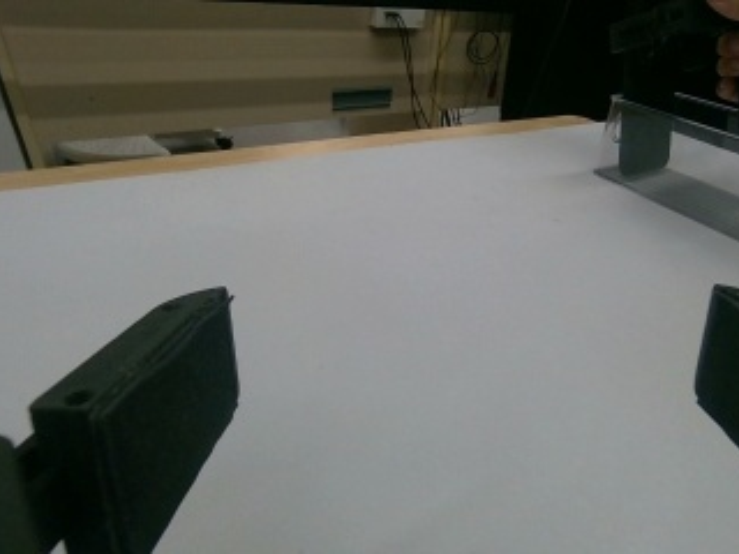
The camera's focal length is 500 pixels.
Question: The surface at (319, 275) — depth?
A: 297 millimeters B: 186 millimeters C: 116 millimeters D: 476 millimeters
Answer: A

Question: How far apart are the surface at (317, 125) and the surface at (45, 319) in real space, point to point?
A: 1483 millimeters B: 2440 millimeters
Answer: A

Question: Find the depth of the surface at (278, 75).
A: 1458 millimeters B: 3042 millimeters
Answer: A

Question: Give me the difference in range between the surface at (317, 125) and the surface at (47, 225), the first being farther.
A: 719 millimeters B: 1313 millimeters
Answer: B

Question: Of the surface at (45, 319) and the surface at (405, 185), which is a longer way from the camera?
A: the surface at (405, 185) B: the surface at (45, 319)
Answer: A

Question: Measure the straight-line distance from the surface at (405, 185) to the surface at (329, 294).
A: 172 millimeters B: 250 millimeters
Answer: A

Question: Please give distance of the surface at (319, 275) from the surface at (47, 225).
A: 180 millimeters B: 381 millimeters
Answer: A

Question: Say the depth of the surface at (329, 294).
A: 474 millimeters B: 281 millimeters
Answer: B

